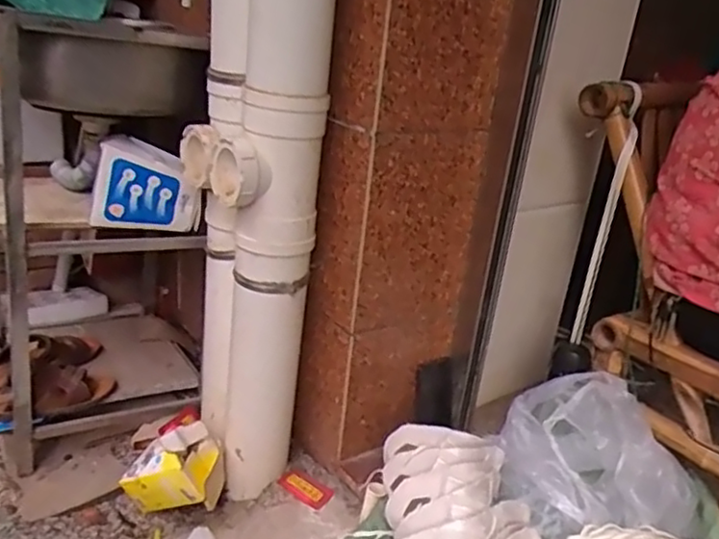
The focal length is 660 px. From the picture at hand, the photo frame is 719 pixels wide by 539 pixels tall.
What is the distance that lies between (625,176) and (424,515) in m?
0.584

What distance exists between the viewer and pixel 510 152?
100.4 centimetres

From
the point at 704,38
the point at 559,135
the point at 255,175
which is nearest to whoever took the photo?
the point at 255,175

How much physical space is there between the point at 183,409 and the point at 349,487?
380 mm

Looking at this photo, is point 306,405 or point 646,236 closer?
point 646,236

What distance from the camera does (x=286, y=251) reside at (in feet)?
3.059

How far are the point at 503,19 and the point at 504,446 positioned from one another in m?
0.665

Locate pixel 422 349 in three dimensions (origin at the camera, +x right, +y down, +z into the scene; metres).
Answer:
(0.105, 0.135, 1.109)

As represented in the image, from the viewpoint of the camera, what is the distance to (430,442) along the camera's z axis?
0.933 m

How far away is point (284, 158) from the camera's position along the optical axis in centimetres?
88.1

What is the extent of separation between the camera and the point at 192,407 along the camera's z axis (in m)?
1.251

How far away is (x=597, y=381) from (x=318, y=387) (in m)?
0.446

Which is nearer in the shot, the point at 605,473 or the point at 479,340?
the point at 605,473

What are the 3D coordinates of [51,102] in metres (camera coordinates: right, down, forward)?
(-0.463, -0.251, 1.001)

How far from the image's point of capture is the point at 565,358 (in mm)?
1079

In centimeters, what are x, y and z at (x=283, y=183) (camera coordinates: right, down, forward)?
(-10.2, -11.5, 89.3)

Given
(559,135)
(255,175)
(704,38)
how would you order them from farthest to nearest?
(704,38), (559,135), (255,175)

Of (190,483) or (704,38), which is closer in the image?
(190,483)

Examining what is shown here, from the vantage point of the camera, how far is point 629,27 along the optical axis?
3.665ft

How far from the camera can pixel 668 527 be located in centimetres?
92.9

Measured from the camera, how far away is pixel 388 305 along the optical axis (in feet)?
3.368

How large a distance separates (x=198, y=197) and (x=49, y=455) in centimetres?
51.0

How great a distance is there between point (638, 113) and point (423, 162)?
39.2 cm
